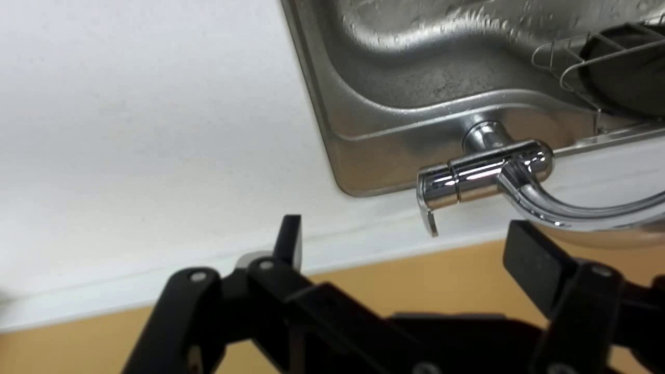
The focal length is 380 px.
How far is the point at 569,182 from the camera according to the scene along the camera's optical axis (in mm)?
494

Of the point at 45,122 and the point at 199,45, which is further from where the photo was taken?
the point at 45,122

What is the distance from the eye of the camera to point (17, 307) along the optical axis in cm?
58.7

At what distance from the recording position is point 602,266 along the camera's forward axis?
0.386 feet

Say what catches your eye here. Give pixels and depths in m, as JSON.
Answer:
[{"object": "lever", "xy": [429, 223], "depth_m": 0.429}]

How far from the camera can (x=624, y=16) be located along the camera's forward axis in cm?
38.2

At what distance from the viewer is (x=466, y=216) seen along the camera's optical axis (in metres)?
0.501

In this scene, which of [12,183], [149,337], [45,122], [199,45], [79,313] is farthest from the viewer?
[79,313]

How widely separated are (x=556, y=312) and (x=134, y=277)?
1.973 ft

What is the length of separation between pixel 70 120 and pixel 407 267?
0.420 m

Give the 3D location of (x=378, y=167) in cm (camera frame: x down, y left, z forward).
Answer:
(-2.8, -5.6, 48.2)

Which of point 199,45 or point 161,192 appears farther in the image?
point 161,192

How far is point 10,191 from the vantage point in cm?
46.9

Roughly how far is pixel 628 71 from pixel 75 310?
771 mm

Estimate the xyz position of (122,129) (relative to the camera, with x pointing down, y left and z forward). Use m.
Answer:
(-0.066, 0.234, 0.420)

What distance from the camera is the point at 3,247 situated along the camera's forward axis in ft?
1.734

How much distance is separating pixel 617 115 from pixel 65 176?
0.655 metres

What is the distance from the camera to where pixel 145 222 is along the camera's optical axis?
0.507 metres
